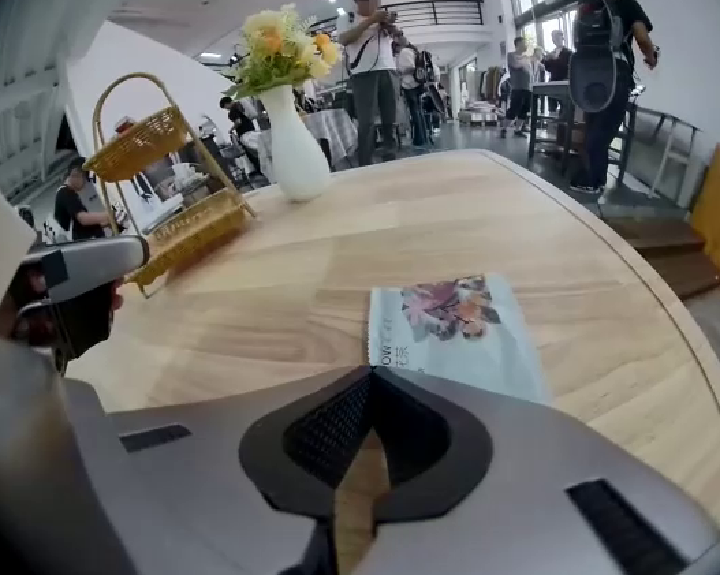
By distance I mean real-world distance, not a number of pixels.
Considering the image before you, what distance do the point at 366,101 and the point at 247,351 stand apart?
6.141 ft

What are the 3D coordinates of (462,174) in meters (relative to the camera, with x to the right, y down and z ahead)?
(0.175, -0.193, 0.297)

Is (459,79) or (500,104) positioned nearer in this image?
(500,104)

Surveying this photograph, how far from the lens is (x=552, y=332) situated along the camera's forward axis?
97 mm

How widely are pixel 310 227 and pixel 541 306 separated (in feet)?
0.874

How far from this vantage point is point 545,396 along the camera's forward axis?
7.5 centimetres

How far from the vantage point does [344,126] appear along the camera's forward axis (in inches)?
57.06

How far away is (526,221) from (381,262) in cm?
16.4

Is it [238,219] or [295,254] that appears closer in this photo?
[295,254]

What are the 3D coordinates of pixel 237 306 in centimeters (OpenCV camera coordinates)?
(-12.0, 2.0, 18.9)

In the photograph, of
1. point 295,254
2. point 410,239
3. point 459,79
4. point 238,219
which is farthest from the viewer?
point 459,79

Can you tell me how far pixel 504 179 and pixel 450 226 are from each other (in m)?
0.178

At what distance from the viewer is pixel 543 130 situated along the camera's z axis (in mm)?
1413

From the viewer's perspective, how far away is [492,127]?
9.478 feet

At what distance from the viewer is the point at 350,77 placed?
1.145 metres

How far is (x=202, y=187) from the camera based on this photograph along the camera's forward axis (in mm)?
1778

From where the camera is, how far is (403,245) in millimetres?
194

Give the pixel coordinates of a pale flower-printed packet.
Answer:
(452,323)
